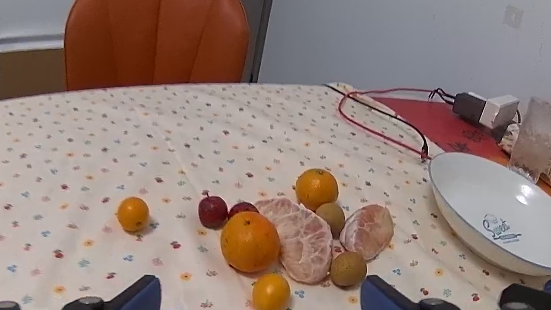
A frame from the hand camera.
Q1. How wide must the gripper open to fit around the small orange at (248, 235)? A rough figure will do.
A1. 4 centimeters

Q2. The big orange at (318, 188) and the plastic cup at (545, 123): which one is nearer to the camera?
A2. the big orange

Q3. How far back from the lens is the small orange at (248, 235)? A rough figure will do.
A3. 26 centimeters

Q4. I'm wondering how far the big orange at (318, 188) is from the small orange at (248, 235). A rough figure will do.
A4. 10 centimeters

